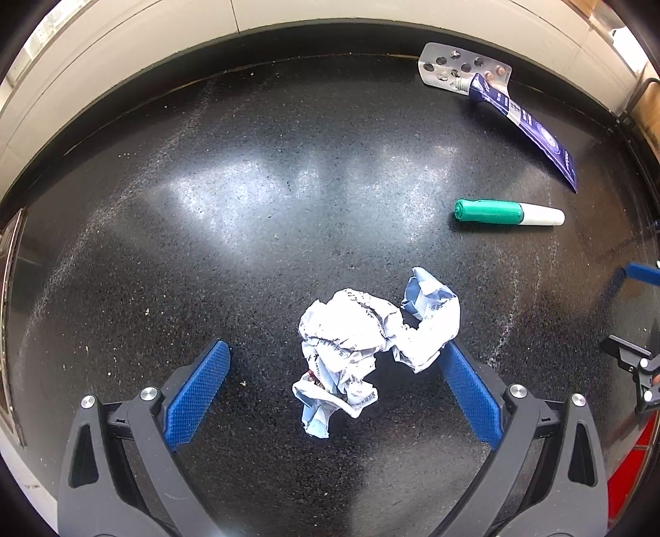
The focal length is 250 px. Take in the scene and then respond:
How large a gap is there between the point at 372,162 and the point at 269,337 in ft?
0.40

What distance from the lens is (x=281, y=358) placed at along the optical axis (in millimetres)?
121

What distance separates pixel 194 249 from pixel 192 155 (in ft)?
0.26

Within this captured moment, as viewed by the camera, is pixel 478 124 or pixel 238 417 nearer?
pixel 238 417

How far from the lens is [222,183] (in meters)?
0.15

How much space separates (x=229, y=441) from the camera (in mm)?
108

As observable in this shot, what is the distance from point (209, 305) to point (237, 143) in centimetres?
11.5

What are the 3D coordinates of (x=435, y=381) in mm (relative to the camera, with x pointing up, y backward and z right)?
(-58, -116, 55)

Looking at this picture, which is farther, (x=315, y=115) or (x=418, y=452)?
(x=315, y=115)

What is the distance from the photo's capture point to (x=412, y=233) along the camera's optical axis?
0.451 feet

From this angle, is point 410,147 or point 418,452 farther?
point 410,147

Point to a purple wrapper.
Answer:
(532, 129)

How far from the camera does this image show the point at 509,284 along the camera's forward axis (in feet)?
0.42

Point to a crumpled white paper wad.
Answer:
(363, 342)

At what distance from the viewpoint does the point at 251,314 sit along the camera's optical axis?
0.415 ft

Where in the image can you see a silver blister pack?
(458, 67)

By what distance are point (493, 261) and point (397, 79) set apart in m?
0.18

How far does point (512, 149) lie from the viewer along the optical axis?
6.23 inches

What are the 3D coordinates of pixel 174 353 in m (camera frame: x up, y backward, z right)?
(-0.048, -0.120, -0.090)

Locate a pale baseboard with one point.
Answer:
(289, 17)

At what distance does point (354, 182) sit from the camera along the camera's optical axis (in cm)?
14.7
